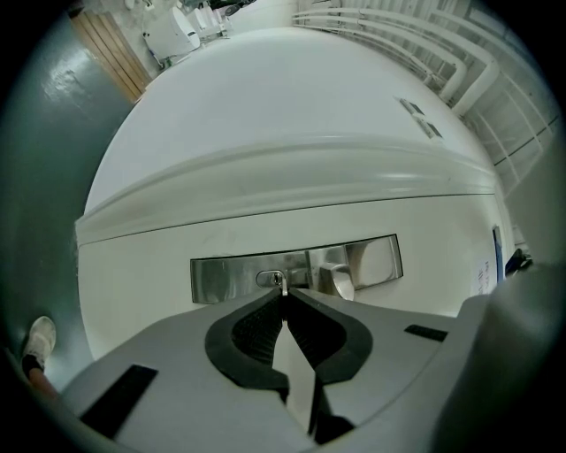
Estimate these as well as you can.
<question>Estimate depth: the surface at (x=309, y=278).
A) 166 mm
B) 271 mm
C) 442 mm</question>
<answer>A</answer>
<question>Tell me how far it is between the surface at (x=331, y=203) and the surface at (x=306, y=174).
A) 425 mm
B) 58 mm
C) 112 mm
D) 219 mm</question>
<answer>B</answer>
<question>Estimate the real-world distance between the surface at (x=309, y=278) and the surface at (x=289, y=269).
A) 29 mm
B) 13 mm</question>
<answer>A</answer>
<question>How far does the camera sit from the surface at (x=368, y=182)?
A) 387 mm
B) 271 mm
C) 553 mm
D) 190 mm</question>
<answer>D</answer>
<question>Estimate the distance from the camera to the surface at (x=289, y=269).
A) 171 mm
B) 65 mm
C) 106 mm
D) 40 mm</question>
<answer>A</answer>
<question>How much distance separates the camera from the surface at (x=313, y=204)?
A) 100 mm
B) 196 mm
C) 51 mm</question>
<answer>B</answer>
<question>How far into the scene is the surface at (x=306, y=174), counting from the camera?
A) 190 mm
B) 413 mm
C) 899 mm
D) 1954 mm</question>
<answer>A</answer>
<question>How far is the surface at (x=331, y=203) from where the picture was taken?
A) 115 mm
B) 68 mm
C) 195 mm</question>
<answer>C</answer>
